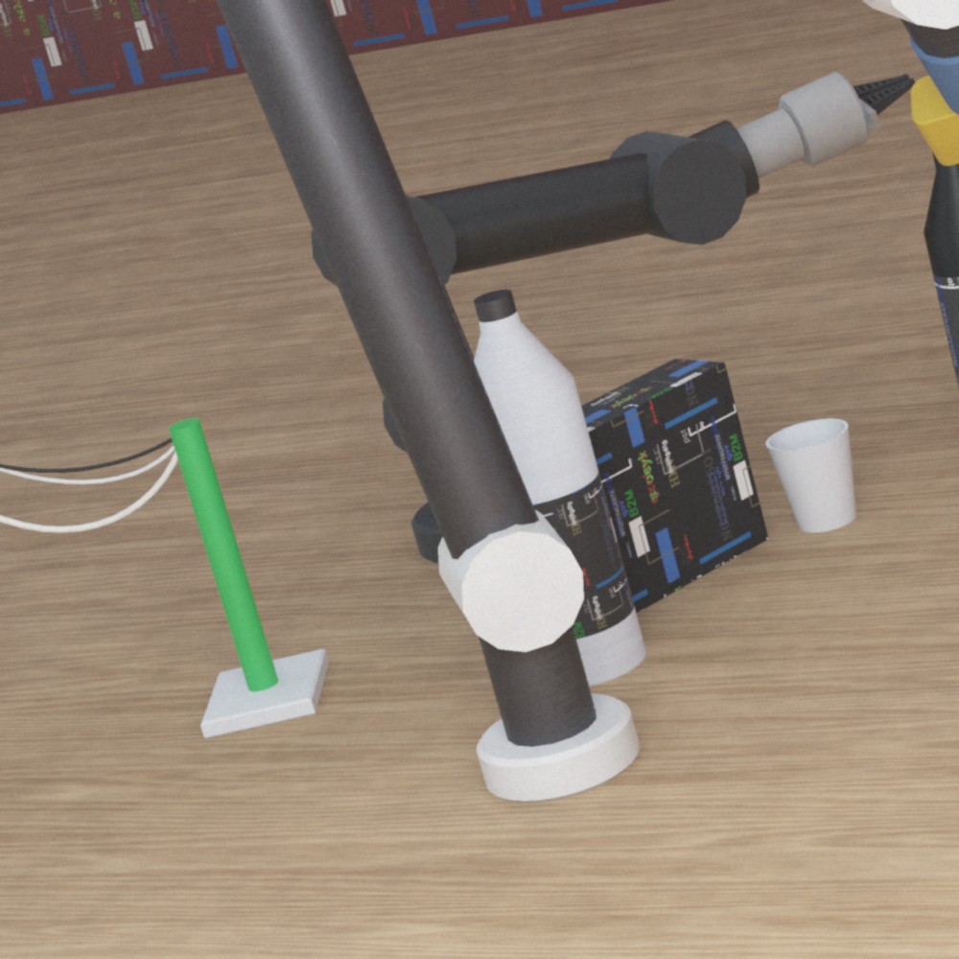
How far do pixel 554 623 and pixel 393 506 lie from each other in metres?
0.808

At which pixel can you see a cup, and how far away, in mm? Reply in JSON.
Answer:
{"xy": [816, 473], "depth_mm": 2652}

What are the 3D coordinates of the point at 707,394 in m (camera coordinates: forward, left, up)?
(2.636, -0.188, 0.070)

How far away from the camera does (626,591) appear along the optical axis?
2.493 metres

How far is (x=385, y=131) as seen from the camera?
4853mm

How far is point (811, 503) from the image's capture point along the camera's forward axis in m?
2.666

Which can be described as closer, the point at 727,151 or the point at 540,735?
the point at 540,735

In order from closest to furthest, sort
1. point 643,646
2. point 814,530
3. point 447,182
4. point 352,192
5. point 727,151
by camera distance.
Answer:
point 352,192, point 643,646, point 814,530, point 727,151, point 447,182

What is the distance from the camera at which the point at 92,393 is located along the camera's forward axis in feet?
12.420

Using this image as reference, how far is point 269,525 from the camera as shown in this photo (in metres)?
3.103

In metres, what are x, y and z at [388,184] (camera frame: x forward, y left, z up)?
(2.185, 0.062, 0.202)

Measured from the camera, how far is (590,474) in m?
2.455

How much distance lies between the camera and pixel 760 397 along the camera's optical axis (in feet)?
10.097

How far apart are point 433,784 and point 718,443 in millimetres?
440

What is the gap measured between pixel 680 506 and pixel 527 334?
26.6cm

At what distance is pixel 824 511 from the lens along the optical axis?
2.667 metres

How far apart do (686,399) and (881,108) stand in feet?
1.587
